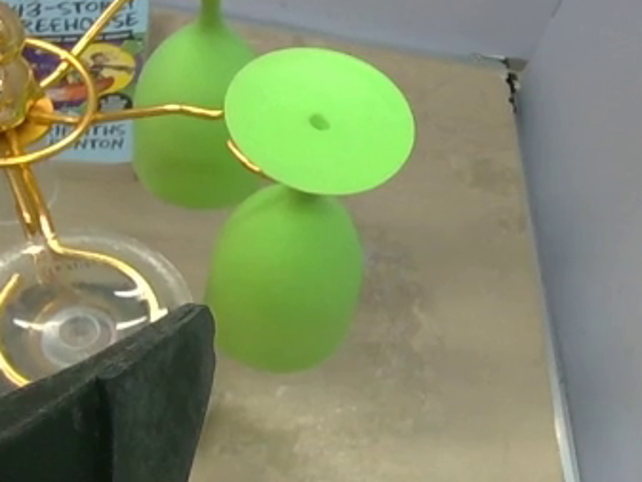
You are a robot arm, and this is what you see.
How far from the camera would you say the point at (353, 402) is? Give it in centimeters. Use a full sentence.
The depth of the point at (353, 402) is 56.4 centimeters.

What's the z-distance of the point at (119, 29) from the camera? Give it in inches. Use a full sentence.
Along the camera's viewing axis, the point at (119, 29) is 27.5 inches out.

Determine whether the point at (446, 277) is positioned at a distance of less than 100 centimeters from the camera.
yes

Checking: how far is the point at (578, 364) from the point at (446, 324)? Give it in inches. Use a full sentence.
The distance from the point at (578, 364) to the point at (446, 324) is 4.8 inches.

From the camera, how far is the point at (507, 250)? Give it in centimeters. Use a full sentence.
From the lens, the point at (507, 250) is about 66.2 centimeters away.

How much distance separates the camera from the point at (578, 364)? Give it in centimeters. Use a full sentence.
From where the picture was taken, the point at (578, 364) is about 62.0 centimeters away.

